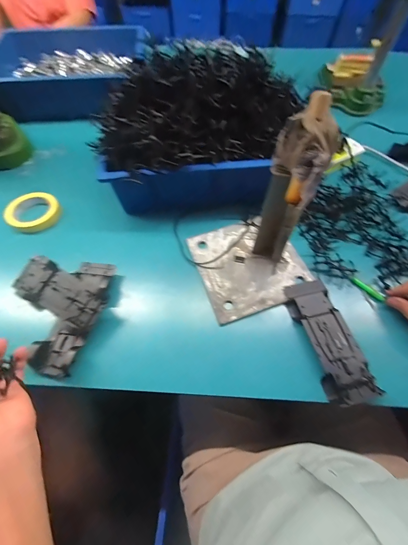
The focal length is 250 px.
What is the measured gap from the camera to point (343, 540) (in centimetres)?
20.7

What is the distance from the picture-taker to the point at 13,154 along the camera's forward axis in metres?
0.62

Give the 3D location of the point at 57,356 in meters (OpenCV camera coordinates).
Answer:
(-0.228, 0.130, 0.385)

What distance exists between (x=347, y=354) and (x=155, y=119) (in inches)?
19.51

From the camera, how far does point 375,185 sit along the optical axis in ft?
1.91

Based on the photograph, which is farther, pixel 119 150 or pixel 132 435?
pixel 132 435

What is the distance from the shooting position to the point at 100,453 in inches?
27.96

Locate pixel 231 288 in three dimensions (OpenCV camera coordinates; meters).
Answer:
(0.049, 0.030, 0.450)

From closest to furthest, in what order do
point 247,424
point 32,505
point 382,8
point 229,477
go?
1. point 32,505
2. point 229,477
3. point 247,424
4. point 382,8

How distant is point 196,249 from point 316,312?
0.25m

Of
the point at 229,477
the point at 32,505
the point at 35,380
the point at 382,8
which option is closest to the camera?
the point at 32,505

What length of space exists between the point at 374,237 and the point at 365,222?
0.04m

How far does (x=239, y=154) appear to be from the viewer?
0.48 meters

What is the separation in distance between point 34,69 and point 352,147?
1.01 m

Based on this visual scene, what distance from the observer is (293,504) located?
0.27m

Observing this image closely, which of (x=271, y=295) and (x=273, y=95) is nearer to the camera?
(x=271, y=295)

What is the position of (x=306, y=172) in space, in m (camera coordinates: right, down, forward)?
(0.120, -0.116, 0.287)

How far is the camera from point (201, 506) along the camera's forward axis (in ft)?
1.39

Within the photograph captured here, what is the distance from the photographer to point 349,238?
1.678ft

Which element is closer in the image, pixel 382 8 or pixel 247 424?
pixel 247 424

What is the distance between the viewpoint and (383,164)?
621mm

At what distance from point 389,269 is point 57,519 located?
3.273ft

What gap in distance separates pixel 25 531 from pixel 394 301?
1.835 feet
